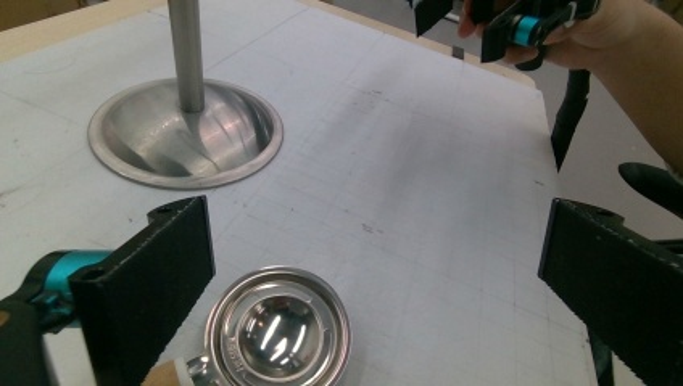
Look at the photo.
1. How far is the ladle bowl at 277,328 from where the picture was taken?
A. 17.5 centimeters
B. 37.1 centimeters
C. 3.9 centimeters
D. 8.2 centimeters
A.
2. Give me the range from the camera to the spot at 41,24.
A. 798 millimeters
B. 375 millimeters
B.
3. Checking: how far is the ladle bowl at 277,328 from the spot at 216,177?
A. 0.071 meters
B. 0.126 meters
B.
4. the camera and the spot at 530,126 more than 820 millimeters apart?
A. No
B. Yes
A.
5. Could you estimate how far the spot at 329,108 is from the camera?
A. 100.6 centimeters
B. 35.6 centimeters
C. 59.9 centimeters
B.
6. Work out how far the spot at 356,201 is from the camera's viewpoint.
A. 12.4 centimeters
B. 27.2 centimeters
B.
